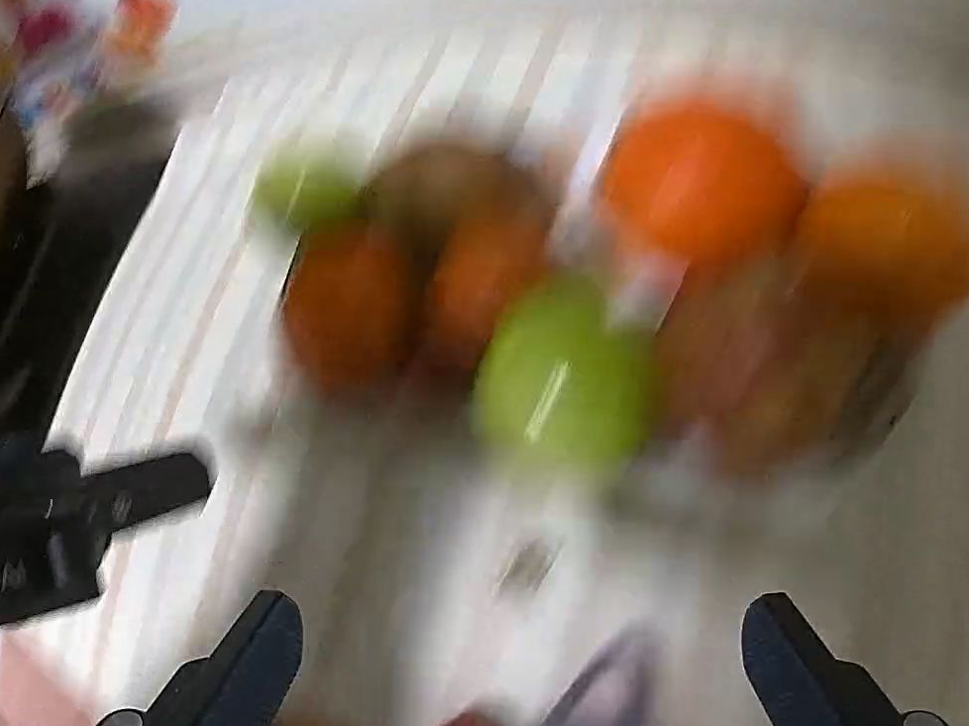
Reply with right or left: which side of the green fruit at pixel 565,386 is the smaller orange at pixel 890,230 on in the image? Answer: right
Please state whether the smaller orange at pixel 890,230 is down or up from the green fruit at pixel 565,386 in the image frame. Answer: up
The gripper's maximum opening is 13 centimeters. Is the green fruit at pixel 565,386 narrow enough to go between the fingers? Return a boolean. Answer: True
